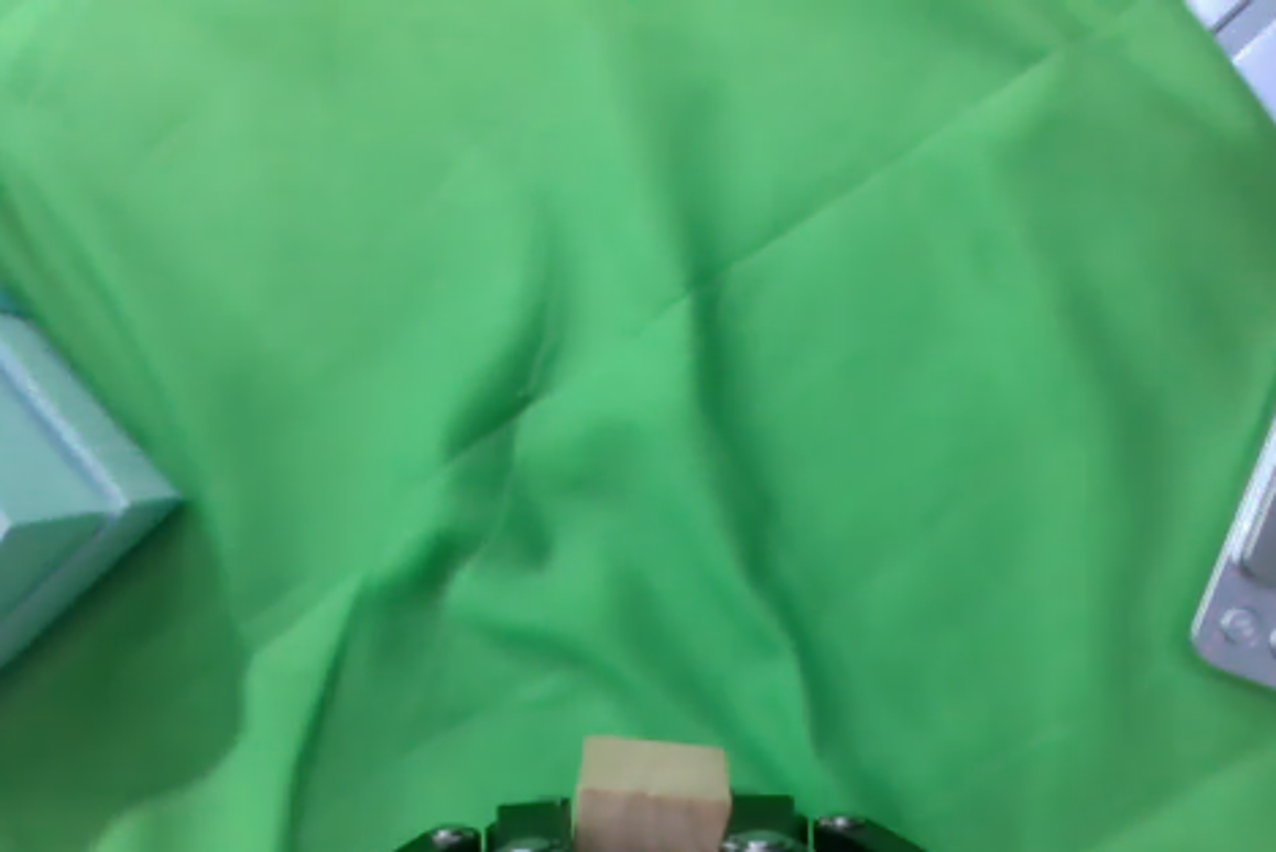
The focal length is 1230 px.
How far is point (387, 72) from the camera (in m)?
0.332
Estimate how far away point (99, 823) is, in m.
0.349
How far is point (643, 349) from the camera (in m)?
0.328
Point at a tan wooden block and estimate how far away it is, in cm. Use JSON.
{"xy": [654, 785], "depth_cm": 14.5}
